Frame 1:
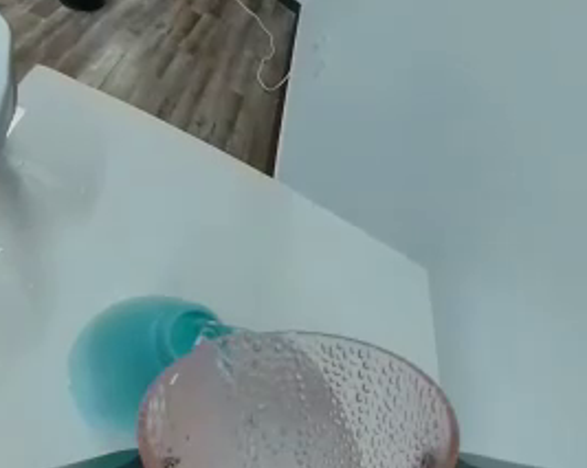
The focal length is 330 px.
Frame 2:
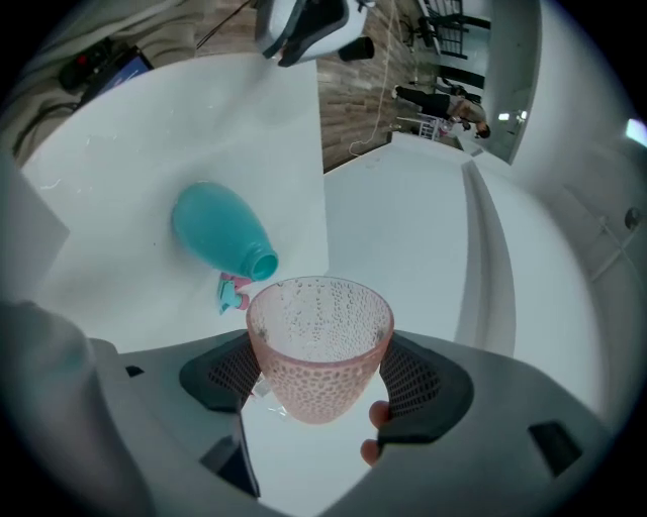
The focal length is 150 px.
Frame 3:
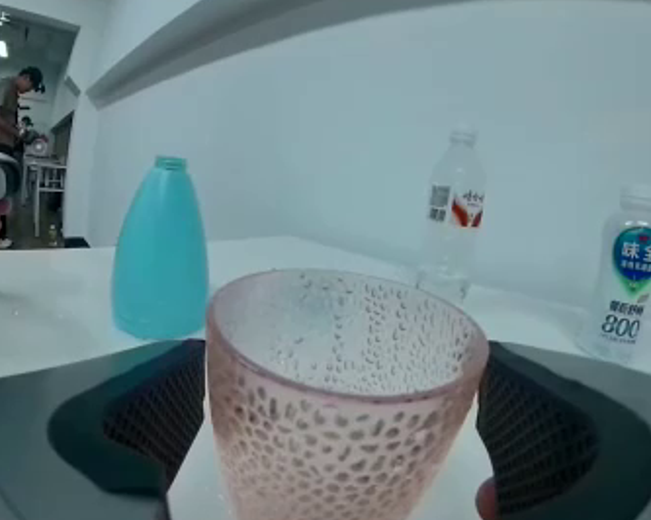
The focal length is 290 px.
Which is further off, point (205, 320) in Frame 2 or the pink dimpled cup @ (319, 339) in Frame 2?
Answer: point (205, 320) in Frame 2
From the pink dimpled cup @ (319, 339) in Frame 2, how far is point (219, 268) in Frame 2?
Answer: 9.8 centimetres
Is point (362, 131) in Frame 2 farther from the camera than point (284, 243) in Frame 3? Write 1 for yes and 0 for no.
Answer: 1
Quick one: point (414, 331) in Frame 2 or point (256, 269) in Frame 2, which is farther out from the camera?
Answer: point (414, 331) in Frame 2
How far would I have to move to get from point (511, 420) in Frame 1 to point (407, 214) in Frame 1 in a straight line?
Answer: 48.2 centimetres
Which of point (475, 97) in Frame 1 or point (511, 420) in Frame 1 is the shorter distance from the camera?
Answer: point (511, 420) in Frame 1
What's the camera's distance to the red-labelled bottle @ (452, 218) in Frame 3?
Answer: 32.5 centimetres
